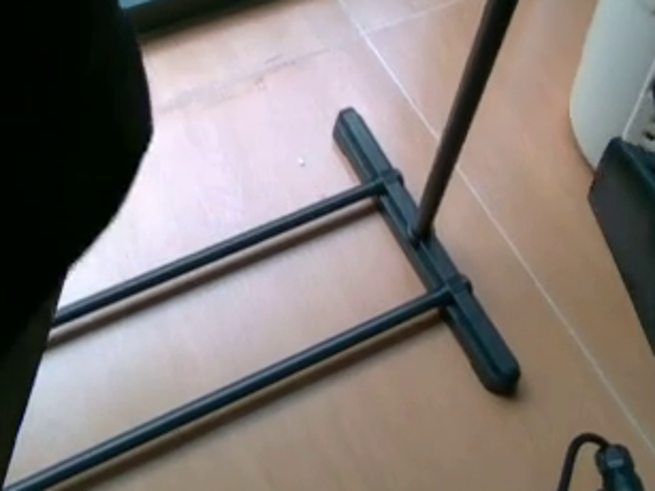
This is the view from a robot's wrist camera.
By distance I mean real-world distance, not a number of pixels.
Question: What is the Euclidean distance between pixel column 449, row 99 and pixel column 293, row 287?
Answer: 331 millimetres

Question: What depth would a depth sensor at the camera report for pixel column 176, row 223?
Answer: 788 millimetres

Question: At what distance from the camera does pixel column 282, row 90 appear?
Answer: 877 millimetres

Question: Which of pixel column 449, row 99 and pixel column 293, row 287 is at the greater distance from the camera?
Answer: pixel column 449, row 99

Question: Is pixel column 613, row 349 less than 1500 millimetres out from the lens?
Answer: yep

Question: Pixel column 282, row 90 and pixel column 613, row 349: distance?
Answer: 486 millimetres

